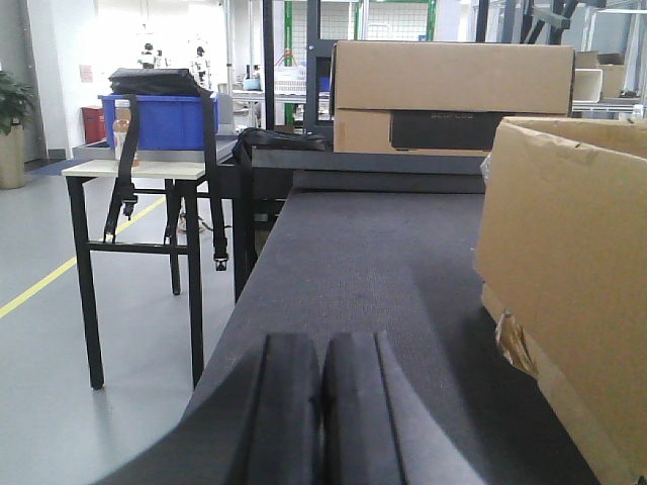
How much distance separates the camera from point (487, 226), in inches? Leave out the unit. 19.6
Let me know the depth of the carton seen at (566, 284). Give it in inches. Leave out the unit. 13.5
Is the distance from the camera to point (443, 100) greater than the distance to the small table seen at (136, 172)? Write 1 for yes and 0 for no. 0
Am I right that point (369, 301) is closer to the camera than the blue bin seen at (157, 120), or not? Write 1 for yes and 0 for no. 1
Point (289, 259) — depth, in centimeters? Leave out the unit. 69.5
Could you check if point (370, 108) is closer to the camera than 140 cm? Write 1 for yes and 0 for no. 1
